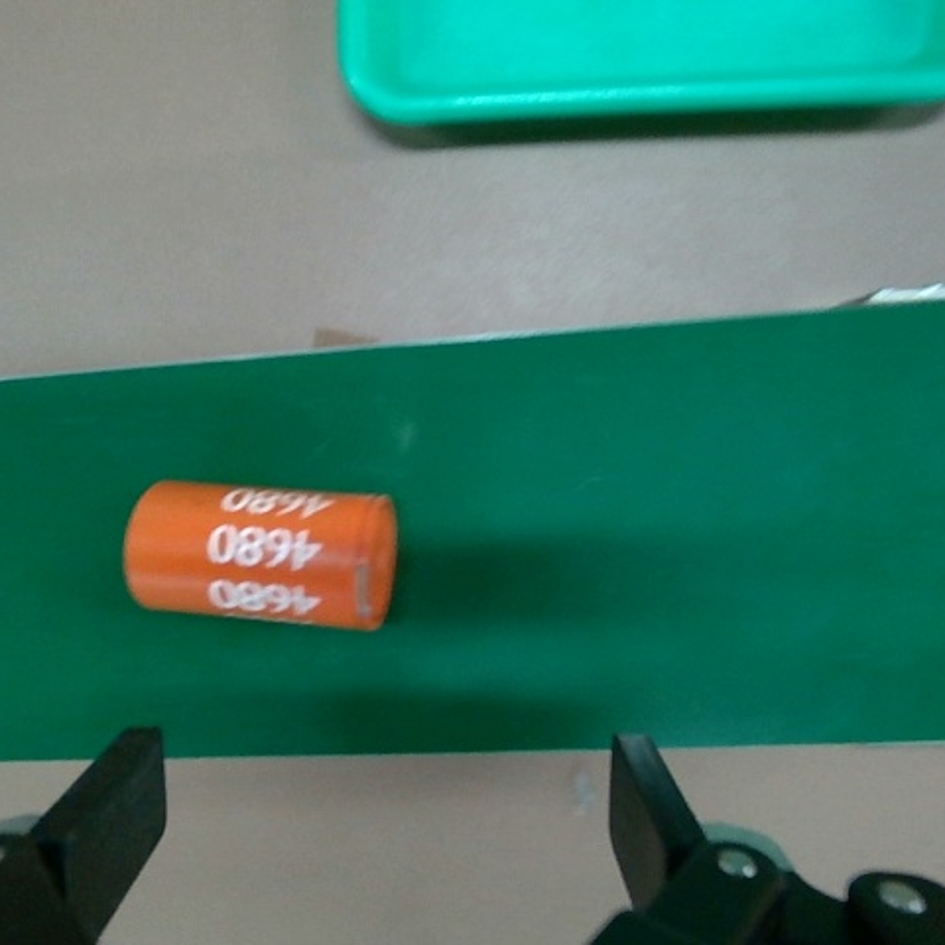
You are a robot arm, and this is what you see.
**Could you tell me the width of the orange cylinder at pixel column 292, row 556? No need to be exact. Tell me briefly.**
Close to 4 centimetres.

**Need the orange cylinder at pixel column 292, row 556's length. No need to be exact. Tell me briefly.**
Roughly 9 centimetres.

